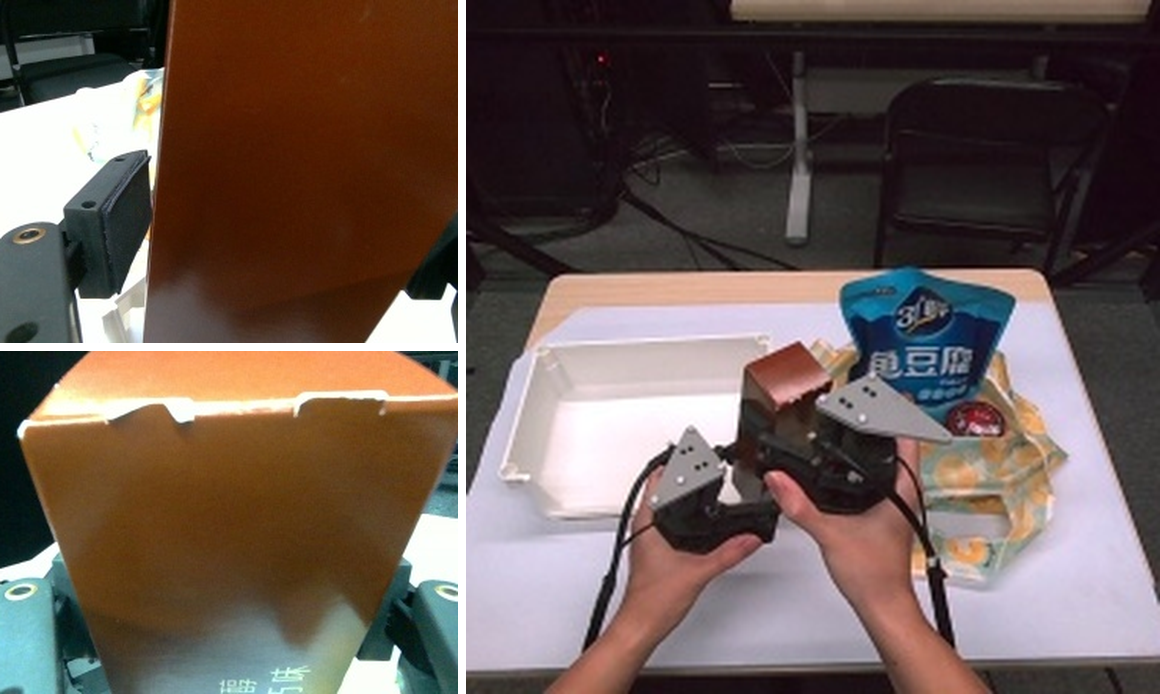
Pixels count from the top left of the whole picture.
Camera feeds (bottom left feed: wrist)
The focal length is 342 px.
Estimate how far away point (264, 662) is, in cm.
7.9
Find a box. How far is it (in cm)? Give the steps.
Location: (237, 522)
Edges: (44, 511), (421, 511)
Apparent span = 421 − 44 = 377 px
True span ≈ 6.0 cm
Distance = focal length × true span / apparent span = 342 × 6.0 / 377 = 5.4 cm
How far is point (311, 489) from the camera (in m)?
0.052
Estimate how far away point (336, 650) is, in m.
0.077
